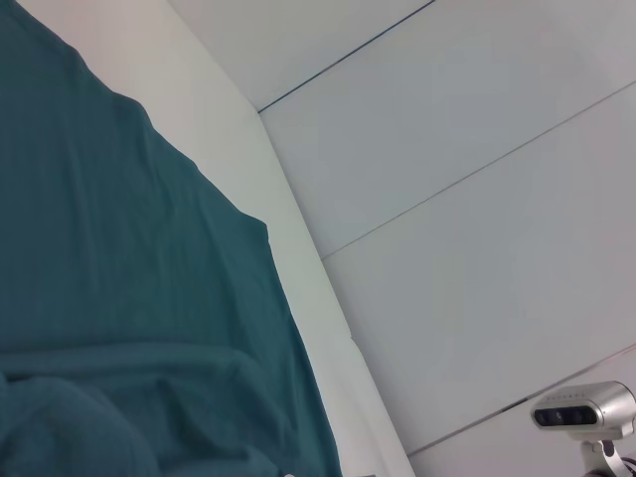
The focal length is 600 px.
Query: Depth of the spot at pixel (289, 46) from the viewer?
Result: 1.230 m
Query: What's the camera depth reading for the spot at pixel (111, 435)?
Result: 0.281 m
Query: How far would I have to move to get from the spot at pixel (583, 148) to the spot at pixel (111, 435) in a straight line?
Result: 0.962 m
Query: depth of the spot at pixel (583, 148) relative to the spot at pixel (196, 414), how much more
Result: 0.628 m
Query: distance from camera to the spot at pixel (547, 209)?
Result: 1.019 m
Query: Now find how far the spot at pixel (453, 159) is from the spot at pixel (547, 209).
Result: 0.192 m
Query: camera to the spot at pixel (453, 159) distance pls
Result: 1.119 m
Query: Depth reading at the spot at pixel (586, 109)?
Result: 1.054 m
